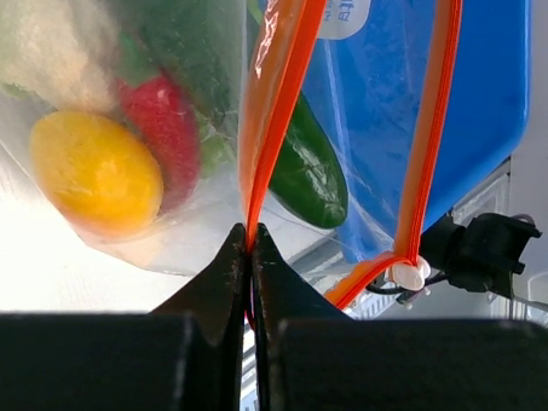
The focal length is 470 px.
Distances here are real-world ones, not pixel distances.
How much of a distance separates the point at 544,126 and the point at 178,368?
2.851 ft

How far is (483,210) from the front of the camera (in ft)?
2.602

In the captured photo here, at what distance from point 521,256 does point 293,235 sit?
0.249 m

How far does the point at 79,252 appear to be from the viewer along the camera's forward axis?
325 millimetres

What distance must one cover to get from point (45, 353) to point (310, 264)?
0.487 m

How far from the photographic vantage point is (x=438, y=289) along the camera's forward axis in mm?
741

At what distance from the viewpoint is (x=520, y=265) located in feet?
1.677

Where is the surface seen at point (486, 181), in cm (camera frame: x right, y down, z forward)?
(34.8, -4.1, 77.9)

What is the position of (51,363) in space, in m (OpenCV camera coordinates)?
(-0.015, 0.010, 0.031)

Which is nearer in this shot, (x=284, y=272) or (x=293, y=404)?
(x=293, y=404)

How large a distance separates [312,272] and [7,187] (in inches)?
12.81

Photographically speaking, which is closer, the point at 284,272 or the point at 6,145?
the point at 284,272

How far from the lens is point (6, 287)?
0.296m

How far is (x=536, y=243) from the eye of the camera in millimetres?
509

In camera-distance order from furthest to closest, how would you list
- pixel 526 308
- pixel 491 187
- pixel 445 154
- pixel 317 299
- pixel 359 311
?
pixel 526 308, pixel 491 187, pixel 359 311, pixel 445 154, pixel 317 299

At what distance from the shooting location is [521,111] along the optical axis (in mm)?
493

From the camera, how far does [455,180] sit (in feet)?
1.489

